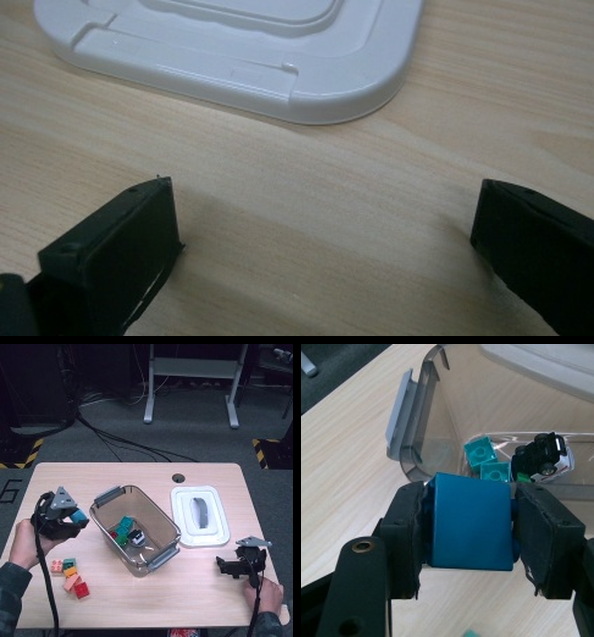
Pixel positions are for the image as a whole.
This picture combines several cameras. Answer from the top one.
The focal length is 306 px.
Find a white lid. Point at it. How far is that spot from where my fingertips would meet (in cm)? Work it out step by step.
Where the fingertips would meet: at (320, 185), depth ≈ 11.2 cm
White lid: at (232, 48), depth ≈ 12.4 cm
Forward = object depth − fingertip depth = 12.4 − 11.2 = 1.2 cm
Right of the fingertips ≈ -3.5 cm
Down from the fingertips ≈ -5.5 cm
Total distance = √(forward² + right² + down²) = √(1.2² + (-3.5)² + (-5.5)²) = 6.6 cm
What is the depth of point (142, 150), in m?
0.113
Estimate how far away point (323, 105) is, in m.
0.109
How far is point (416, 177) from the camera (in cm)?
10.7
